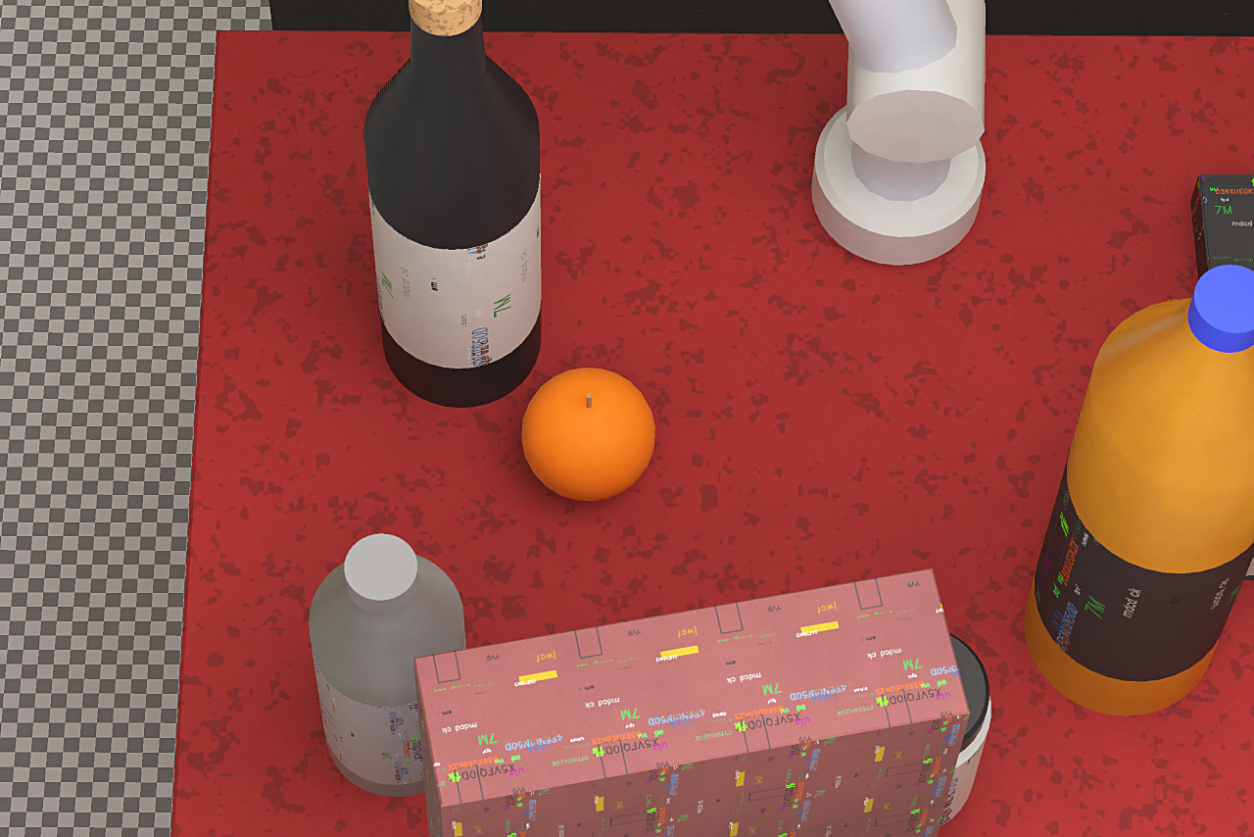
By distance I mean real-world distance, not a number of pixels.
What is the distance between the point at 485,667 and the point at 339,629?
18.6 centimetres

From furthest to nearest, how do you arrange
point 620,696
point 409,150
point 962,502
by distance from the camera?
point 962,502 → point 409,150 → point 620,696

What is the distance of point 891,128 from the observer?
163.0cm

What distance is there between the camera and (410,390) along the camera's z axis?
169.3 centimetres

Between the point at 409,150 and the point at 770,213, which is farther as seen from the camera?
the point at 770,213

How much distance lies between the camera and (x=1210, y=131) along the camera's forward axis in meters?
1.768

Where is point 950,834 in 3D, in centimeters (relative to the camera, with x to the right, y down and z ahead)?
(14.5, 18.6, 159.7)

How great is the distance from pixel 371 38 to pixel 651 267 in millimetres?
191

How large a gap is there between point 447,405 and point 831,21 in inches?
25.31

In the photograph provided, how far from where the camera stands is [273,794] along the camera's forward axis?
1.600m

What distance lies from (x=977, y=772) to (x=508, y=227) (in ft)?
1.067

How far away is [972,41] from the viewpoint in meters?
1.626

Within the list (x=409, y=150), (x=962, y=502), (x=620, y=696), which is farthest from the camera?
(x=962, y=502)

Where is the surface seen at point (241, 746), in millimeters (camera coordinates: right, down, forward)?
(-174, 148, 1610)

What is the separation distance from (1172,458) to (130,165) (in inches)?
51.95

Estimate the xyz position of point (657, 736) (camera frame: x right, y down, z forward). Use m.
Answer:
(0.011, 0.116, 1.301)

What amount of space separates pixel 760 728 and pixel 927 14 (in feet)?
1.355

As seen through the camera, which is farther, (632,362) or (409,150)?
(632,362)

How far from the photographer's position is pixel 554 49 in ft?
5.852

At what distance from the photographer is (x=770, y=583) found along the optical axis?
1.652 metres

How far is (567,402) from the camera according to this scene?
1630 millimetres

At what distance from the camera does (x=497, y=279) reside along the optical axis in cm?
159.1

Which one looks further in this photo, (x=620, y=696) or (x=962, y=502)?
(x=962, y=502)
